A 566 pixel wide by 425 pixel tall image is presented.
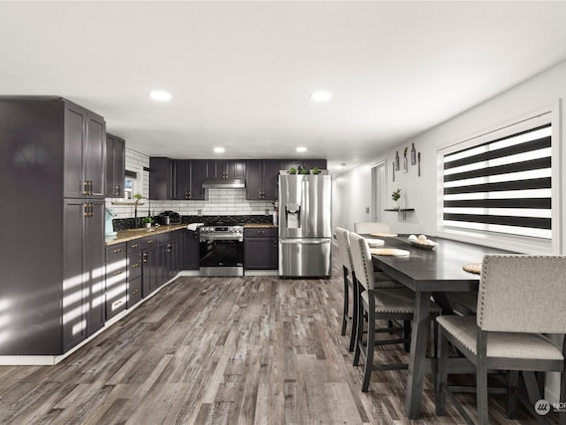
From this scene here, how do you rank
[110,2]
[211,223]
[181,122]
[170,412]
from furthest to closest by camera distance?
[211,223], [181,122], [170,412], [110,2]

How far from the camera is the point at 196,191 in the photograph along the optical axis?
5.99m

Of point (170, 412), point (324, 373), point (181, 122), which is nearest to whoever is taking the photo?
point (170, 412)

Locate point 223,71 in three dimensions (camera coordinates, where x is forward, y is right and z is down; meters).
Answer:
(2.19, -0.41, -0.97)

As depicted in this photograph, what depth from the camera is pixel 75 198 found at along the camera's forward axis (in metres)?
2.77

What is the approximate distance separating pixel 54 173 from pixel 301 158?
4.03 metres

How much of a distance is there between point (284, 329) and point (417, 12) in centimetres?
281

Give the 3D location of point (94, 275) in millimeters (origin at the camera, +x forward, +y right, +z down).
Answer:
(3070, -1793, 598)

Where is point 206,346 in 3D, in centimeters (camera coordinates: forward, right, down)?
(283, -68, 119)

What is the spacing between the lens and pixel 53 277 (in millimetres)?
2636

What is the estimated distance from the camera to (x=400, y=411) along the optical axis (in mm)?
1914

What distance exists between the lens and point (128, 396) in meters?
2.11

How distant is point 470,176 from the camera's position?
3118 millimetres

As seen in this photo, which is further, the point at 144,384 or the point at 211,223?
the point at 211,223

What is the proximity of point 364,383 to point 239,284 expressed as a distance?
3.26 m

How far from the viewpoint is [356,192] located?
7868 mm

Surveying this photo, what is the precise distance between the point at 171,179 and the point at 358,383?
16.1ft

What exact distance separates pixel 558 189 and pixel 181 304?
3.96 meters

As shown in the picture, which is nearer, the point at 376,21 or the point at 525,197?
the point at 376,21

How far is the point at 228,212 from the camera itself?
6.26m

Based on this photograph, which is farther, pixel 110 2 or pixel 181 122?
pixel 181 122

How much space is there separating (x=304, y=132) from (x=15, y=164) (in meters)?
2.86

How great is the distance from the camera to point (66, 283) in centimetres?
268
